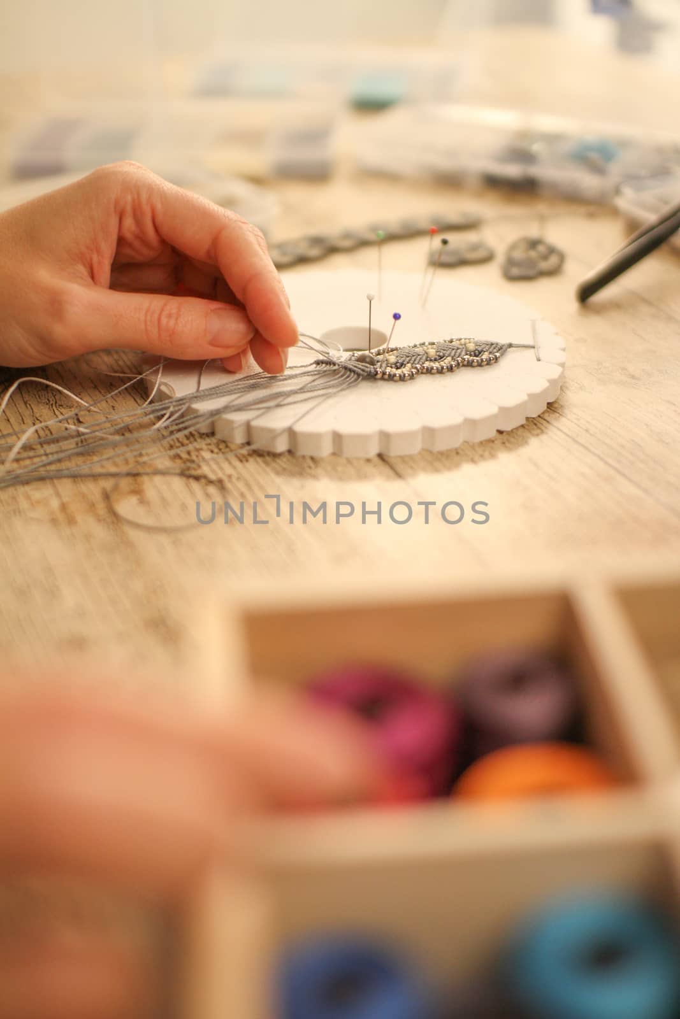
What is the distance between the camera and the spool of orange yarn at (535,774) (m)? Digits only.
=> 0.307
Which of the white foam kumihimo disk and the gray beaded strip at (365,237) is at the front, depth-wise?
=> white foam kumihimo disk
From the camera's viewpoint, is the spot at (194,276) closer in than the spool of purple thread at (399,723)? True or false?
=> False.
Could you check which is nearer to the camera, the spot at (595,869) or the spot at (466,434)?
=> spot at (595,869)
